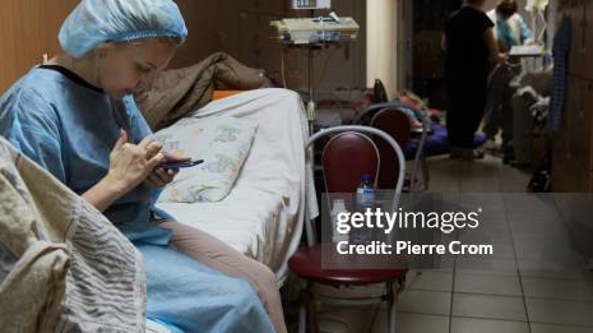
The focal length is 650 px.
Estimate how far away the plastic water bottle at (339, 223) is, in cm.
237.1
